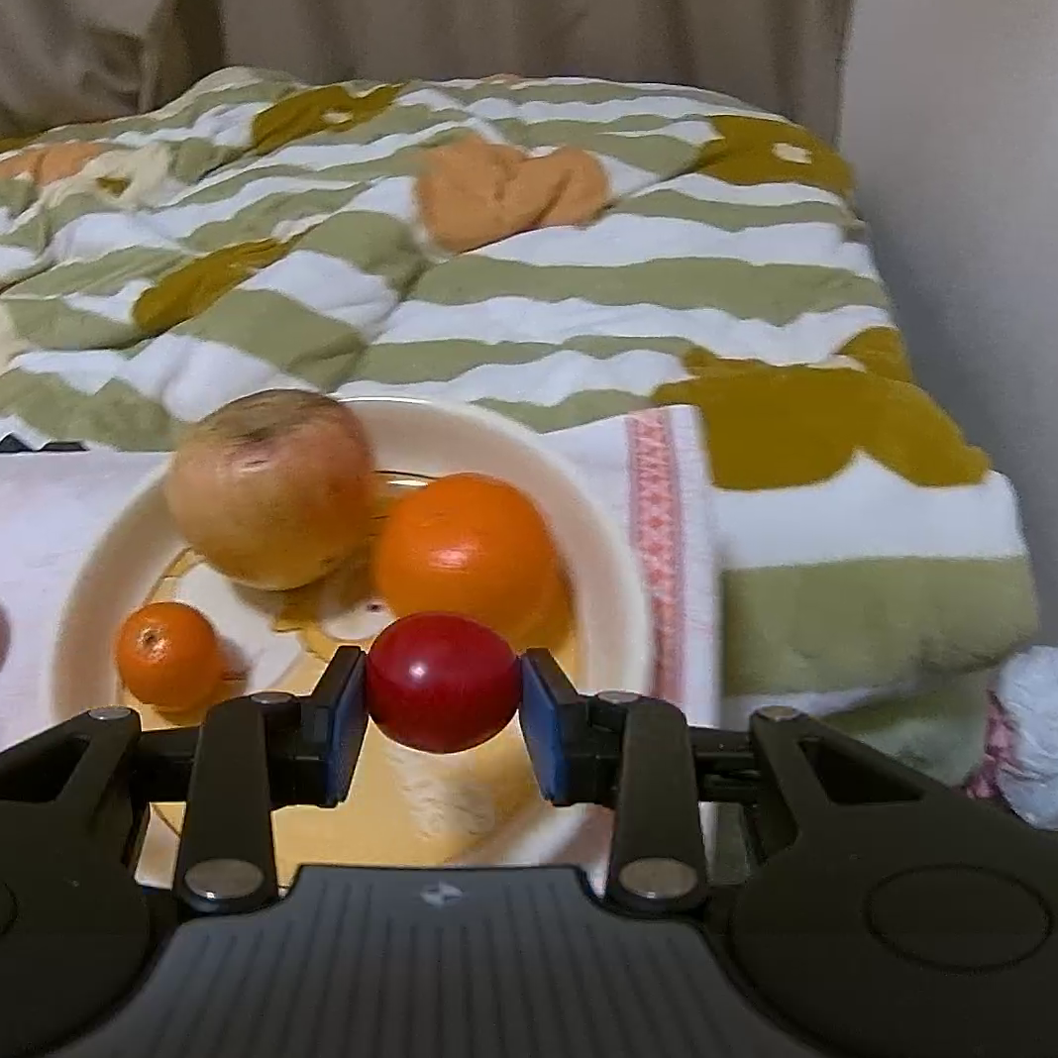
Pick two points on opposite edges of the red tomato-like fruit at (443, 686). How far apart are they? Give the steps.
Physical size ~ 2.6 cm
Edge pixels: (443, 613), (443, 753)
Size in pixels = 753 - 613 = 140 px
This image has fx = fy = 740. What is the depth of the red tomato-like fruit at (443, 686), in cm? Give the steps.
Depth = focal length * physical size / size in pixels = 740 * 2.6 / 140 = 13.7 cm
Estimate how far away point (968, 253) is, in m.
0.643
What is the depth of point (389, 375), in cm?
62.7
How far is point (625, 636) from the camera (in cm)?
21.1
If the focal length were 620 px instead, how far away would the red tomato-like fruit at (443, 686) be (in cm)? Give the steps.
Depth = focal length * physical size / size in pixels = 620 * 2.6 / 140 = 11.5 cm
